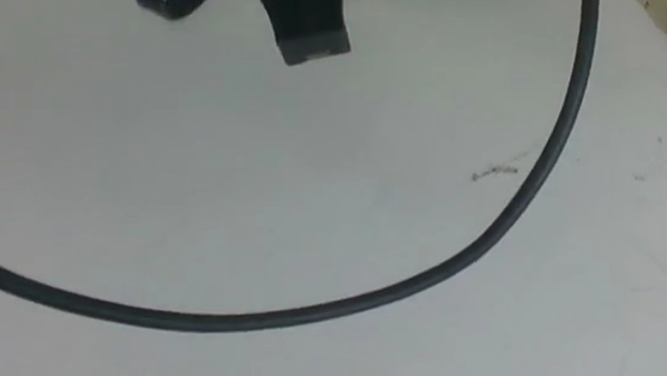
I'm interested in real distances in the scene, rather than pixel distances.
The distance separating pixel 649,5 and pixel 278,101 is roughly 144 millimetres.
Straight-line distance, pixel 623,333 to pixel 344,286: 98 millimetres.
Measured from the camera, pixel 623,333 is 363 millimetres away.
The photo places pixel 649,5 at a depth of 395 millimetres.
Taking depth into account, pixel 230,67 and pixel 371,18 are 57 millimetres apart.
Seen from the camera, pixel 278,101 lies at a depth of 415 millimetres.
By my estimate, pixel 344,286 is 388 millimetres from the camera.
